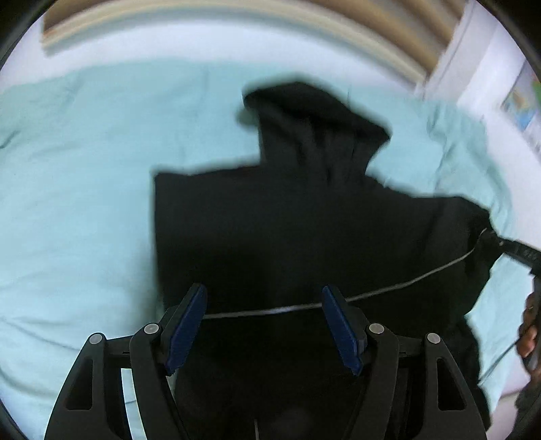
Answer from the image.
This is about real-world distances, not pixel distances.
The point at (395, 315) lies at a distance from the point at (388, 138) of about 33.6 cm.
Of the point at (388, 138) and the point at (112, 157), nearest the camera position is the point at (112, 157).
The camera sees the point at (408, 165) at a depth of 41.7 cm.
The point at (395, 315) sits 19.9 cm from the camera.
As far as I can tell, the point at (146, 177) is 22.2 cm from the camera.
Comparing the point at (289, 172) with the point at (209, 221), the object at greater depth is the point at (289, 172).
